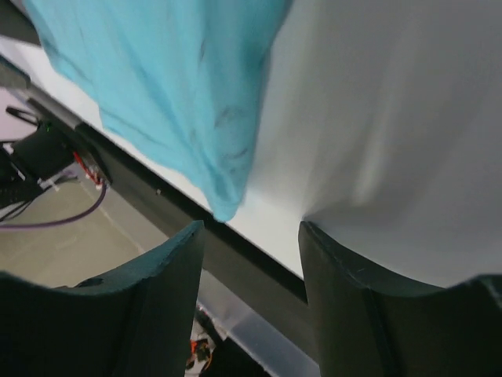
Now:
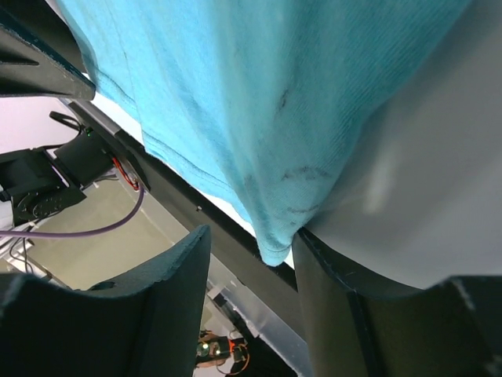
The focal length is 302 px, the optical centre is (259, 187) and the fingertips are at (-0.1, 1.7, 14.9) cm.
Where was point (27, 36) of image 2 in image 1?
out of view
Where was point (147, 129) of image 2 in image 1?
[104, 105]
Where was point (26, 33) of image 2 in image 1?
out of view
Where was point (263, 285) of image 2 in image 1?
[238, 277]
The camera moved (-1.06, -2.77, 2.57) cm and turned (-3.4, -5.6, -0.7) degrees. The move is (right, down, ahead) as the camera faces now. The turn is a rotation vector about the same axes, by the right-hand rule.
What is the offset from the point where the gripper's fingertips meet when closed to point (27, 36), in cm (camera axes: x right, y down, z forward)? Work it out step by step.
Match in image 1: out of view, so can't triangulate
Depth ≈ 16.7 cm
Right of the camera ≈ -13.5 cm
Down from the camera ≈ -8.7 cm
Offset = (right, down, depth) - fingertips = (-13.5, -8.7, 16.7) - (-0.1, 1.7, 14.9) = (-13.4, -10.4, 1.8) cm
Would the fingertips close on that exact spot? no
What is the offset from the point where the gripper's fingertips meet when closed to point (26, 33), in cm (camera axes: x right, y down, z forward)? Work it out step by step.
Match in image 1: out of view, so can't triangulate
Depth ≈ 16.7 cm
Right of the camera ≈ -13.5 cm
Down from the camera ≈ -8.9 cm
Offset = (right, down, depth) - fingertips = (-13.5, -8.9, 16.7) - (-0.1, 1.7, 14.9) = (-13.4, -10.6, 1.8) cm
Would the fingertips close on that exact spot? no
